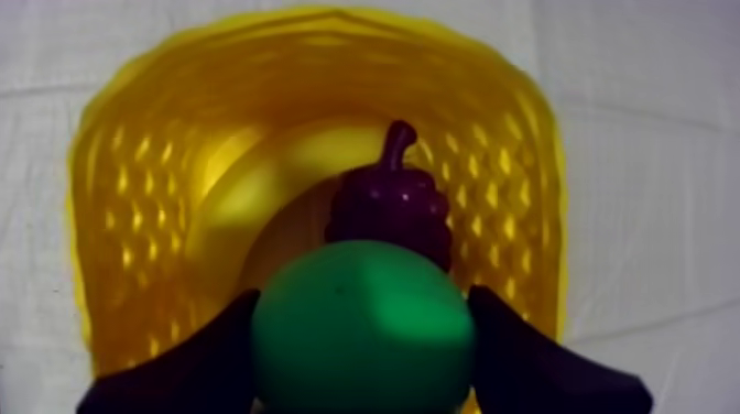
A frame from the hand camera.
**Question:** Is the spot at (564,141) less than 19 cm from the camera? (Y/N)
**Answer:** N

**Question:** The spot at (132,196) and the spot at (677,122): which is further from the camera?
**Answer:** The spot at (677,122)

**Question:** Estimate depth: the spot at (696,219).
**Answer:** 30.6 cm

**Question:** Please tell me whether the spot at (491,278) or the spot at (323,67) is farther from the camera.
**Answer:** The spot at (491,278)

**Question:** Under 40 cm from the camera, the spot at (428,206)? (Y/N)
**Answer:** Y

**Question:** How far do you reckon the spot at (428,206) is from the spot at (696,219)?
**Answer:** 28.0 cm

